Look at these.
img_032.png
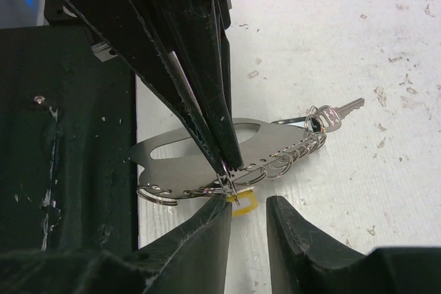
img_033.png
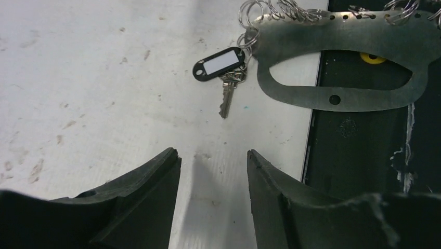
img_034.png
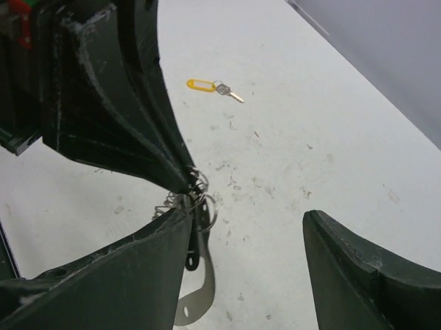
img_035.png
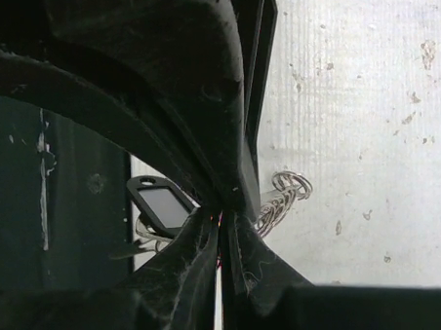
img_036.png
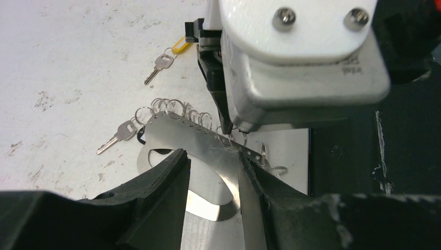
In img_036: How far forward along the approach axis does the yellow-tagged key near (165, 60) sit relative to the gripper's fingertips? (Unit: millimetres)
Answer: Roughly 186 mm ahead of the tips.
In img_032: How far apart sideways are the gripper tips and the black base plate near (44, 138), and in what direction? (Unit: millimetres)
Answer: That's 170 mm left.
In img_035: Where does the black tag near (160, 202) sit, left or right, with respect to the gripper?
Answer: Looks like left.
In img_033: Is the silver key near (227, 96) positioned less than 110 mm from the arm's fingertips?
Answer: yes
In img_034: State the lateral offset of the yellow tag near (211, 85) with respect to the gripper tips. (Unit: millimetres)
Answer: Maybe 64 mm left.
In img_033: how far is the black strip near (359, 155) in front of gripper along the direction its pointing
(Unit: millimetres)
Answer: Approximately 7 mm.
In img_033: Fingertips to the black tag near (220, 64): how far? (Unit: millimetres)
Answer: The fingertips are 89 mm from the black tag near (220, 64).
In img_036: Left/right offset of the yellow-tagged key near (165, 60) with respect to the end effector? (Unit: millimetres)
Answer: 71 mm left to line up with the yellow-tagged key near (165, 60).
